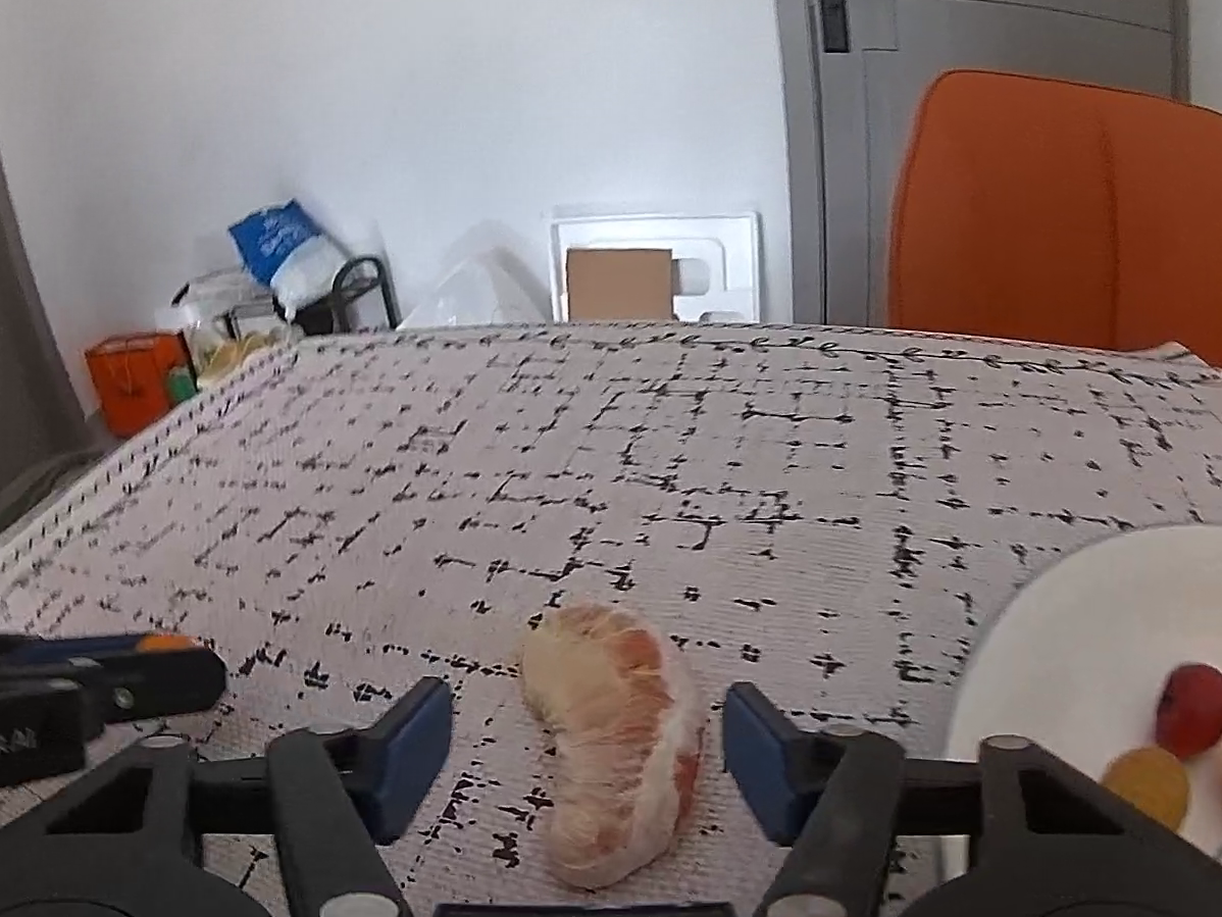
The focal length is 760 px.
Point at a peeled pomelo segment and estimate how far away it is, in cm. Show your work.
Location: (615, 746)
Edge pixels: (555, 751), (702, 730)
Apparent size = √((702 - 555)² + (751 - 730)²) = 148 px
True size ≈ 3.8 cm
Depth = focal length × true size / apparent size = 760 × 3.8 / 148 = 19.5 cm
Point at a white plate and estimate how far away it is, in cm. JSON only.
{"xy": [1073, 613], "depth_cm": 16.2}
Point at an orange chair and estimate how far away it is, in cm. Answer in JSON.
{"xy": [1110, 238], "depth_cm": 52.9}
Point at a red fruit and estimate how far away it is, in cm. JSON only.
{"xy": [1192, 710], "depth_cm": 14.0}
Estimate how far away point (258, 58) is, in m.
1.597
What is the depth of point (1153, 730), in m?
0.151
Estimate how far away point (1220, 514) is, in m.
0.225
